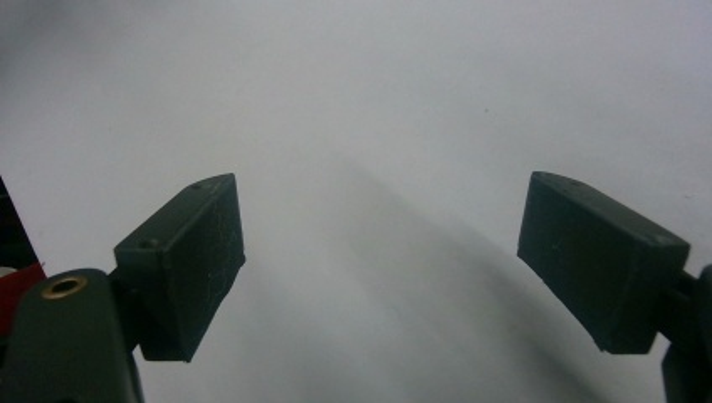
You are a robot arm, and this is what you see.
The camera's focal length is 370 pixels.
Pick the nearer of the point at (481, 62) and the point at (581, 155).
=> the point at (581, 155)
Let me know how far beyond the point at (185, 319) the point at (536, 84) sits along the viewing direction. Report lengths in m.
=> roughly 0.075 m
Which one is deeper in the image, the point at (355, 20) or the point at (563, 284)?
=> the point at (355, 20)
